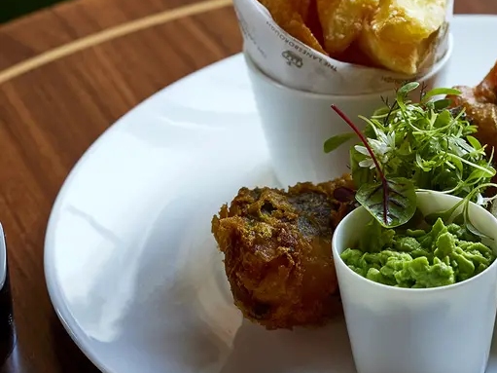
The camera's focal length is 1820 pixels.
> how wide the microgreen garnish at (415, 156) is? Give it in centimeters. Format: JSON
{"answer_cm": 6.0}
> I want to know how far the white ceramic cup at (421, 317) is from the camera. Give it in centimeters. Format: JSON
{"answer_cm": 62.3}
